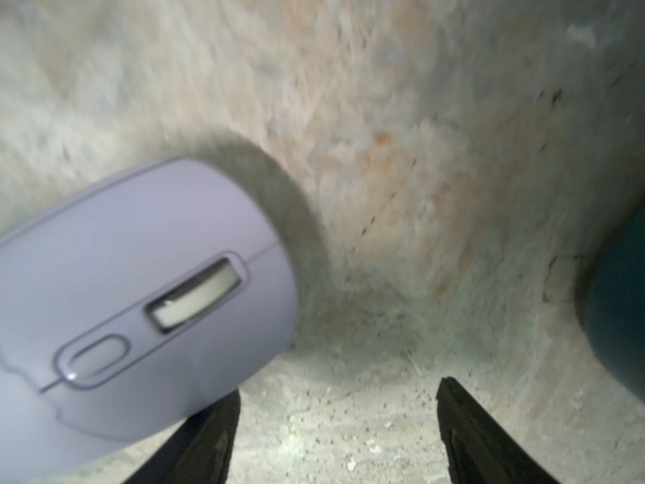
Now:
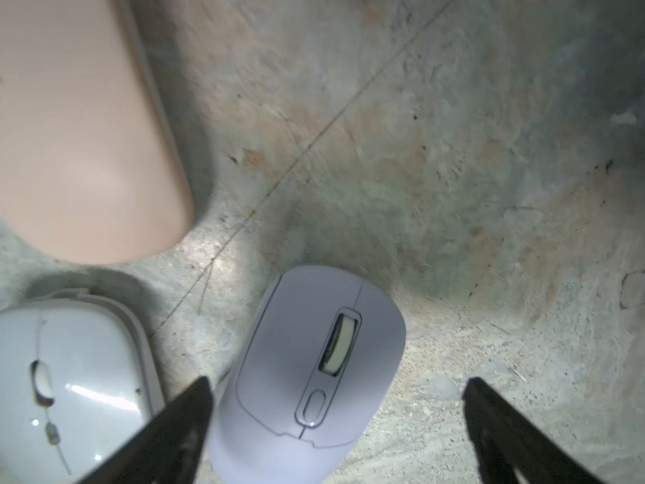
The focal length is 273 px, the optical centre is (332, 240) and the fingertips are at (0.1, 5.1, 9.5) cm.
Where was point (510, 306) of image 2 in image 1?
[414, 264]
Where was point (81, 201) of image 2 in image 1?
out of view
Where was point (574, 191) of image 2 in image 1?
[512, 119]
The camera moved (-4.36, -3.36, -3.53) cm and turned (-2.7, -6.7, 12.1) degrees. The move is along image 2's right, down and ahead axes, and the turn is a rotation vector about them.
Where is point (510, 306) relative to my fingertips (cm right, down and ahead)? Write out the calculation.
Same point in image 1: (414, 264)
Lens distortion: small
Without the rotation = (414, 264) rotated by (2.7, 6.7, -12.1) degrees = (452, 230)
Disparity in y = 230 - 306 = -76 px
Pixels from centre = 230 - 240 = -10 px
Depth = (focal length × move down - pixels from centre × move ahead) / disparity = (273 × (-3.36) - (-10) × (-3.53)) / (-76) = (-917.28 - 35.3) / (-76) = -952.58 / (-76) = 12.5 cm
Right of the camera = (x - centre x) × depth / focal length = (510 - 332) × 12.5 / 273 = 8.2 cm
Down from the camera = (y - centre y) × depth / focal length = (306 - 240) × 12.5 / 273 = 3.0 cm
Offset = (right, down, depth) - fingertips = (8.2, 3.0, 12.5) - (0.1, 5.1, 9.5) = (8.1, -2.1, 3.0) cm
Would the fingertips close on that exact spot? no
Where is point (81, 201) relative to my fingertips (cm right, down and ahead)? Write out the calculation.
Same point in image 1: out of view, so can't triangulate
Estimated depth ≈ 8.1 cm
Right of the camera = (x - centre x) × depth / focal length = (81 - 332) × 8.1 / 273 = -7.4 cm
Down from the camera = (y - centre y) × depth / focal length = (201 - 240) × 8.1 / 273 = -1.2 cm
Offset = (right, down, depth) - fingertips = (-7.4, -1.2, 8.1) - (0.1, 5.1, 9.5) = (-7.5, -6.3, -1.4) cm
Would the fingertips close on that exact spot? no
